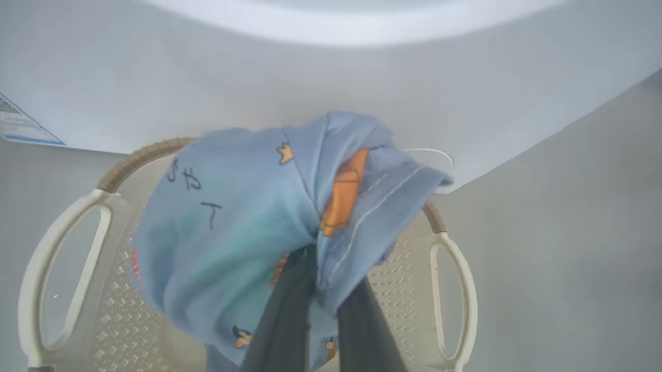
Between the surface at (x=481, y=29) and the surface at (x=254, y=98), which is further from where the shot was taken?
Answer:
surface at (x=254, y=98)
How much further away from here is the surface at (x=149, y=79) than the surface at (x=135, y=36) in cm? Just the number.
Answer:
3.4
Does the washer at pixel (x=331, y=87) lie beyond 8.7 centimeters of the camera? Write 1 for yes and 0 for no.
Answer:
1
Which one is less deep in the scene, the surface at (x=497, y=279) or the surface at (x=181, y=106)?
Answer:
surface at (x=181, y=106)
